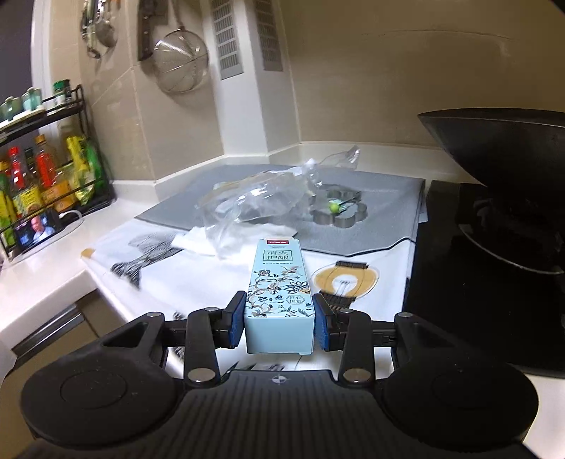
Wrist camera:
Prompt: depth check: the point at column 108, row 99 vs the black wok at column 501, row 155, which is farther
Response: The point at column 108, row 99.

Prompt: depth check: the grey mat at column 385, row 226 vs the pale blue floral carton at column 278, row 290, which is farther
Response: The grey mat.

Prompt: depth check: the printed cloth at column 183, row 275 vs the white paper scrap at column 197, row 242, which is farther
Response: The white paper scrap.

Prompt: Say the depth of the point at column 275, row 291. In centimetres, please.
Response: 13.7 centimetres.

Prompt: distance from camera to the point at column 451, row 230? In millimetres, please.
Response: 285 millimetres.

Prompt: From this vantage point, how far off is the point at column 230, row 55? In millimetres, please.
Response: 536 millimetres.

